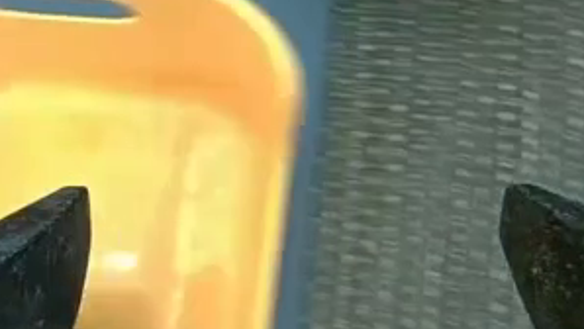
Is the spot at pixel (x=583, y=183) more distant from the camera than 90mm?

Yes

Please tell me the depth of the spot at pixel (x=330, y=328) as seen from the camera. No need to be exact.

Approximately 215mm

If I'm looking through this camera, how far away is the spot at pixel (x=398, y=198)? No need to be exact.

Approximately 219mm

Tell me if the spot at pixel (x=234, y=239) is nearer to the camera than 100mm.

No

Tell me the distance between the camera and the spot at pixel (x=171, y=320). No need to be exact.

Approximately 218mm

